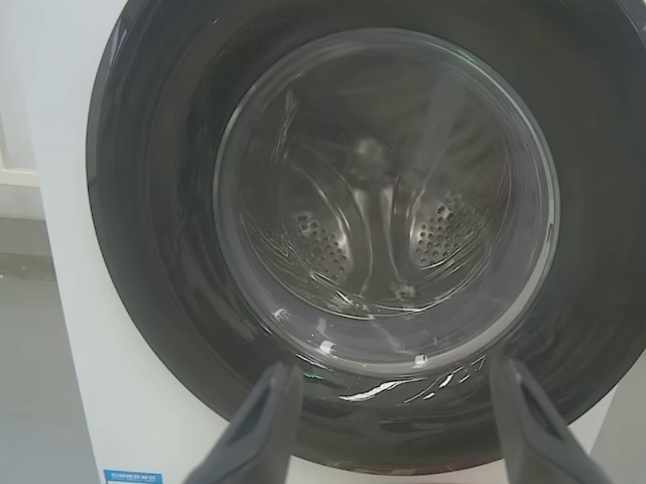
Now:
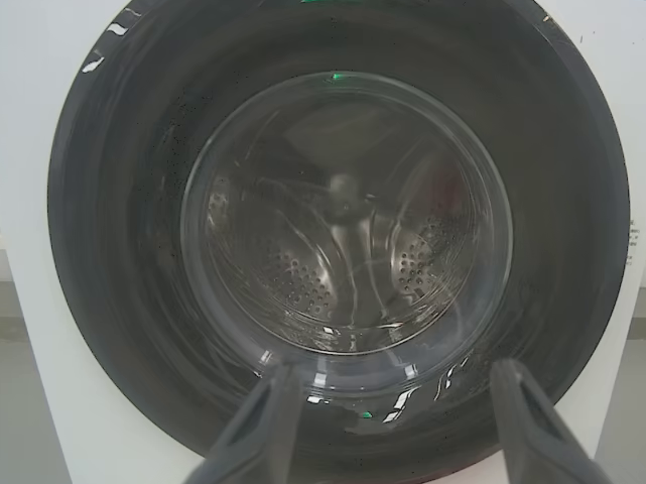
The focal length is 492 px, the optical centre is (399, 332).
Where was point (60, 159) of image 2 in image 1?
[102, 98]
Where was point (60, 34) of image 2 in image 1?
out of view
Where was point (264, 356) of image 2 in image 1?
[278, 312]
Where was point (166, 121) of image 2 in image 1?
[211, 68]
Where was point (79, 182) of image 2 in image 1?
[118, 122]
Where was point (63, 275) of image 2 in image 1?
[95, 215]
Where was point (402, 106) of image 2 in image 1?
[447, 74]
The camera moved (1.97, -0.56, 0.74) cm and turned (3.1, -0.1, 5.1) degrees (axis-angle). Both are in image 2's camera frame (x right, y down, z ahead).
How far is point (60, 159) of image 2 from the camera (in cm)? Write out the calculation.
Match in image 1: (102, 98)
Lens distortion: too large to triangulate
Depth by eye: about 38.0 cm
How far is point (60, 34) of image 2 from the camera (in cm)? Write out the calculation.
Match in image 1: out of view, so can't triangulate
Depth by eye: about 37.2 cm
